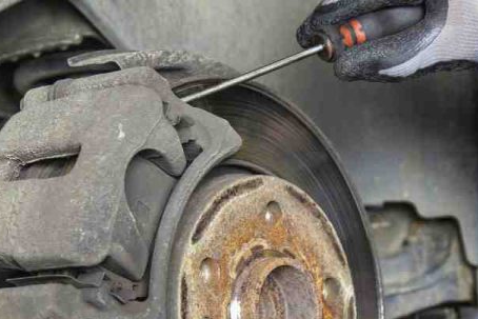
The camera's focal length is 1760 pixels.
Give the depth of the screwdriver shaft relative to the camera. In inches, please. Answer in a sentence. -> The estimated depth of the screwdriver shaft from the camera is 42.7 inches.
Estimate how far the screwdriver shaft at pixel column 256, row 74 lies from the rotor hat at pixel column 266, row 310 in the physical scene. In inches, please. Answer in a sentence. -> The actual distance between the rotor hat at pixel column 266, row 310 and the screwdriver shaft at pixel column 256, row 74 is close to 5.7 inches.
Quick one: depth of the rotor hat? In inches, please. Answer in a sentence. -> The camera sees the rotor hat at a depth of 42.8 inches.
